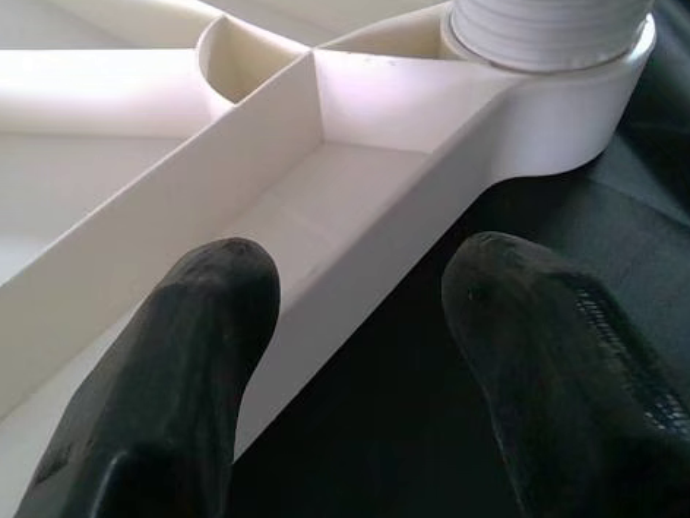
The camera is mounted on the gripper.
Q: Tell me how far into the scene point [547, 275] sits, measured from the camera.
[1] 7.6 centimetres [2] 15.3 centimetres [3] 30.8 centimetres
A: 1
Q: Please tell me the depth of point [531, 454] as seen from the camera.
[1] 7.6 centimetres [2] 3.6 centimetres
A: 1
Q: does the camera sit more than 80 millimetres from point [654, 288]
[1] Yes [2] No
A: 1
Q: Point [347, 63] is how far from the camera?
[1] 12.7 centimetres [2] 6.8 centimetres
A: 1
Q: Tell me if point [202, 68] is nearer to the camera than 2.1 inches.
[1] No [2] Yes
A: 1
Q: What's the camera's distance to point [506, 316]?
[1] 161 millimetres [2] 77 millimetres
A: 2
